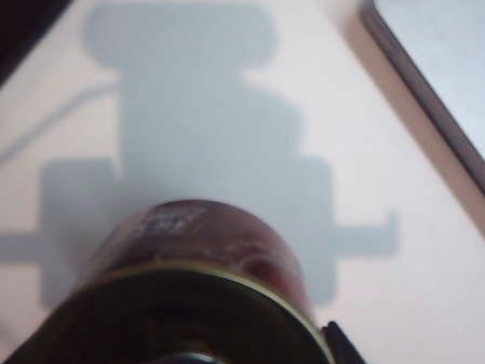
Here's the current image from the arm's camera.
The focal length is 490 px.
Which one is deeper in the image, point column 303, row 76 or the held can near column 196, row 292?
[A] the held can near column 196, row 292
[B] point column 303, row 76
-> B
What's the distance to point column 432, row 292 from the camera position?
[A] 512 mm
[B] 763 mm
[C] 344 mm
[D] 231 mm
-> D
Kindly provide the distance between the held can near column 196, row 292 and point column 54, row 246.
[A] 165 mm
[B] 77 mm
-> A
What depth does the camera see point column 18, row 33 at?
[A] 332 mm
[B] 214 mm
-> B
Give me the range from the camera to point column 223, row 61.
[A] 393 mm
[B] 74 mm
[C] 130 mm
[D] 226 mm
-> D
